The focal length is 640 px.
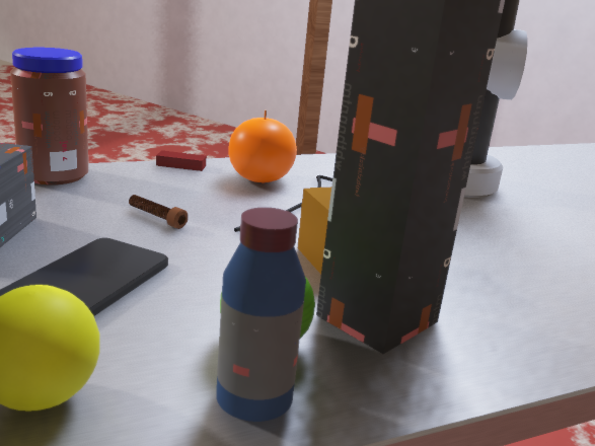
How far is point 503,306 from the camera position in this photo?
1.671ft

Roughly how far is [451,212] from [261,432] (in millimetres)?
193

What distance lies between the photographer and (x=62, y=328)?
12.74 inches

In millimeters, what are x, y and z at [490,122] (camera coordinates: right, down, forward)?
(224, -117, 741)

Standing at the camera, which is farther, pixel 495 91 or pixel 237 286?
pixel 495 91

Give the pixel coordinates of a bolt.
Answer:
[166,214]

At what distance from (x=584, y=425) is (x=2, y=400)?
1.375 metres

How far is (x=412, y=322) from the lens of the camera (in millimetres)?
444

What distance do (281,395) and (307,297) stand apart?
0.231 feet

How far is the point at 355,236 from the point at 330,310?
64 mm

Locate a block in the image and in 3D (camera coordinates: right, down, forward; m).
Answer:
(180, 160), at (-0.137, -0.073, 0.744)

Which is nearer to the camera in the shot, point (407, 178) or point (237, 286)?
point (237, 286)

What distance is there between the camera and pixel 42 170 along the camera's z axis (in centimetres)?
64.7

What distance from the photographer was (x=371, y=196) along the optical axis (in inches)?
16.02

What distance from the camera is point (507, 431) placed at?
1.296 ft

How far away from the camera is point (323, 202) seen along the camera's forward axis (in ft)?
1.722

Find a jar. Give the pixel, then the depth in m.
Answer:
[51,112], 0.626 m

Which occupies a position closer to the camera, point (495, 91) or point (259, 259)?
point (259, 259)

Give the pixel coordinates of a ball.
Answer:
(33,348)

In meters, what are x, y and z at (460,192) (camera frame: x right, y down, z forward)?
(0.110, -0.021, 0.431)

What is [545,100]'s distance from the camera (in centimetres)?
251.0
